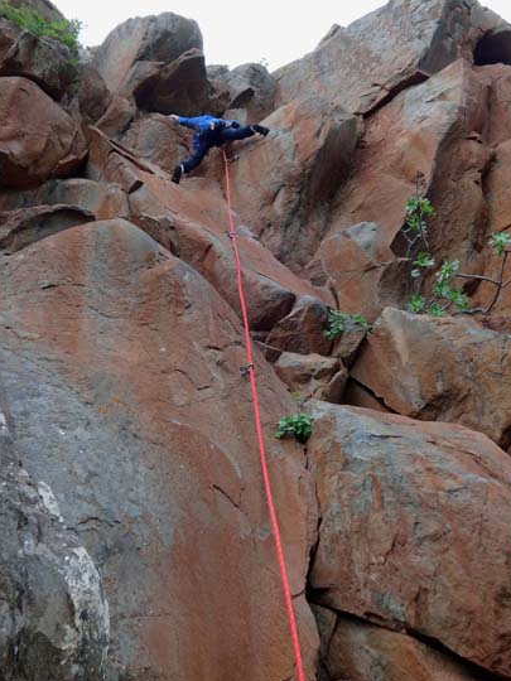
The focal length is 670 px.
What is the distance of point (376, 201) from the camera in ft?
33.1

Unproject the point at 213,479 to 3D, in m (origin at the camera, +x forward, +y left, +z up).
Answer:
(5.14, 0.32, -1.06)

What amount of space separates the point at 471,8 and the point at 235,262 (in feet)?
30.8

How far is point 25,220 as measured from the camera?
7021mm

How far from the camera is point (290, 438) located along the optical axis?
596 centimetres

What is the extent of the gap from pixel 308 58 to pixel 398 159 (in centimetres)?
484

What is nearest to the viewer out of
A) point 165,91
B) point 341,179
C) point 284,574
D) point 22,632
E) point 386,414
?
point 22,632

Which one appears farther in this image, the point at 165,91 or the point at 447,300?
the point at 165,91

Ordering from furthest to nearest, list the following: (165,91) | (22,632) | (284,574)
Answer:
(165,91) → (284,574) → (22,632)

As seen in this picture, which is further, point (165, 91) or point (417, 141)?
point (165, 91)

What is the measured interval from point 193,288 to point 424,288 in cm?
424

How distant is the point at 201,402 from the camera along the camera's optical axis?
568cm

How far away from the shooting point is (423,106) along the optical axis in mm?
10921

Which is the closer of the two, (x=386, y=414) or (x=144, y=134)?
(x=386, y=414)

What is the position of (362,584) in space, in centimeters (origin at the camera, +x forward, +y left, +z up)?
(496, -79, -179)

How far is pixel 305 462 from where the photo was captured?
580cm

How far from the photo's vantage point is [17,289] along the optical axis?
20.3ft

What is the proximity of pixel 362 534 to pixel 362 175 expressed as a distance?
6994mm

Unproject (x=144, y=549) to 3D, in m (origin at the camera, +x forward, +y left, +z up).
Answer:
(4.42, 0.73, -1.37)

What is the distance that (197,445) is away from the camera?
5251 millimetres

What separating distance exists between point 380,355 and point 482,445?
5.74ft

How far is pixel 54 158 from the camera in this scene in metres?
9.37

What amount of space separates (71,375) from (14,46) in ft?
21.7
